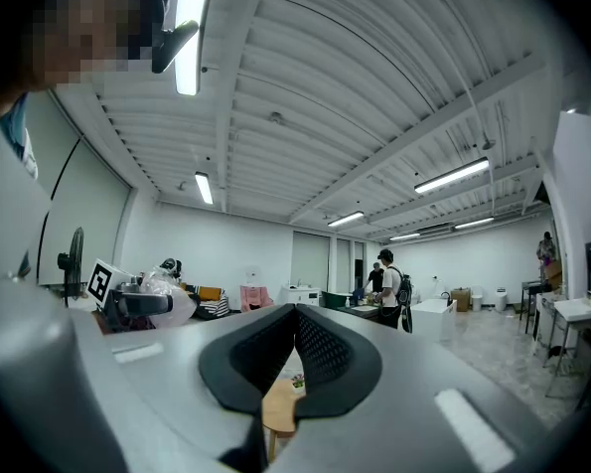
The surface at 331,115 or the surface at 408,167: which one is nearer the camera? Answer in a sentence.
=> The surface at 331,115 is closest.
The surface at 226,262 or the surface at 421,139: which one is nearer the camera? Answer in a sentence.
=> The surface at 421,139 is closest.
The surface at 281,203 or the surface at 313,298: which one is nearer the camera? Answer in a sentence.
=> The surface at 281,203 is closest.
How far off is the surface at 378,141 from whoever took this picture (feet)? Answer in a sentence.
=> Its depth is about 5.2 feet.
